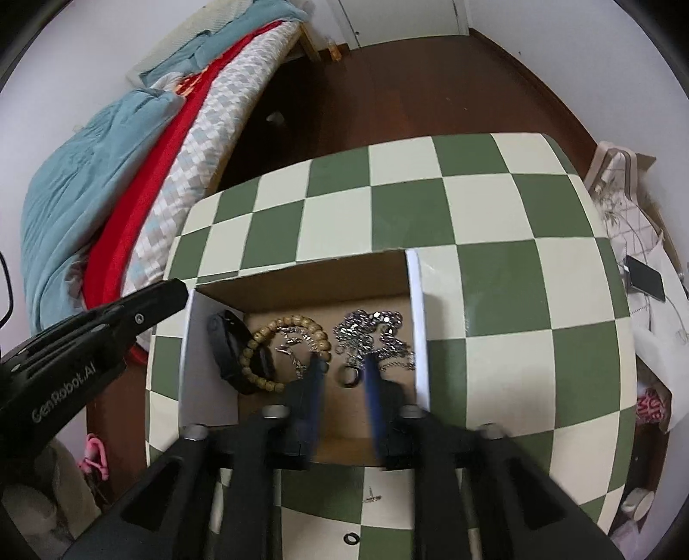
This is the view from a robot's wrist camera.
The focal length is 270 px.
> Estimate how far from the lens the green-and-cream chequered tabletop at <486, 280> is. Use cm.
about 19.0 centimeters
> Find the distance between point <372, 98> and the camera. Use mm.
about 1008 millimeters
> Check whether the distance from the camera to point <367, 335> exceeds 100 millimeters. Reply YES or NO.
YES
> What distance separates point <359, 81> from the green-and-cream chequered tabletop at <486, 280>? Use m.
about 1.465 meters
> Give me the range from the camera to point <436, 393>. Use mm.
about 176 millimeters
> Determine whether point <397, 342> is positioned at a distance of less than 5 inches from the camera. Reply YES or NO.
NO
